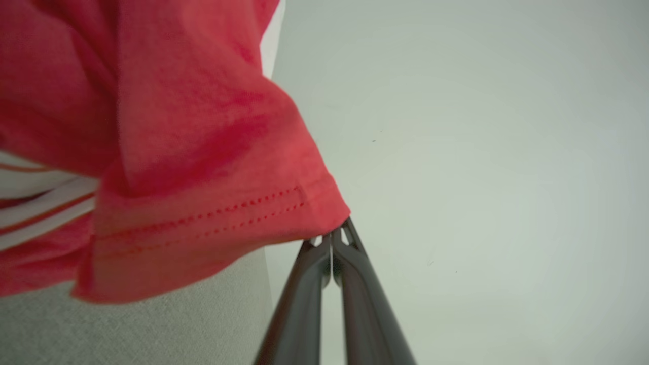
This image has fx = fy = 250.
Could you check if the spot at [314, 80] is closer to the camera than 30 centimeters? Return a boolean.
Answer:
false
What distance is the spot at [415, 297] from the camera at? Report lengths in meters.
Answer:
I'd estimate 0.923 meters.
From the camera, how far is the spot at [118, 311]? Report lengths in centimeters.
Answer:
12.6 centimeters.
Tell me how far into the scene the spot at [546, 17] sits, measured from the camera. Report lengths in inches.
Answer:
18.6 inches.
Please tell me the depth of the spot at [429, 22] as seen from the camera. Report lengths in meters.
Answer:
0.499 meters.
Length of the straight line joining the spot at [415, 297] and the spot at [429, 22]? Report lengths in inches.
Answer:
34.7 inches or so.
